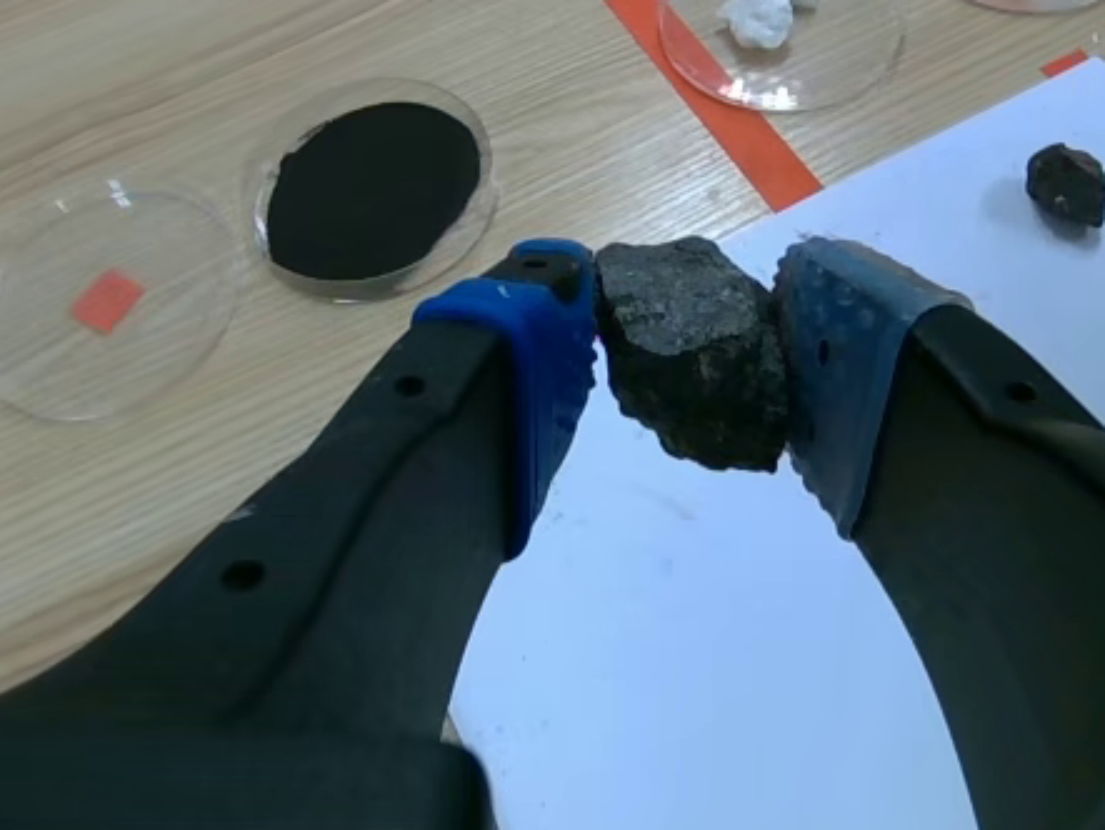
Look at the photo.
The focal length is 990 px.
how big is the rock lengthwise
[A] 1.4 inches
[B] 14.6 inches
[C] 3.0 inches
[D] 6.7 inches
A
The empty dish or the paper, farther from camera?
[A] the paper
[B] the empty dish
B
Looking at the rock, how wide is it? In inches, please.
1.0 inches.
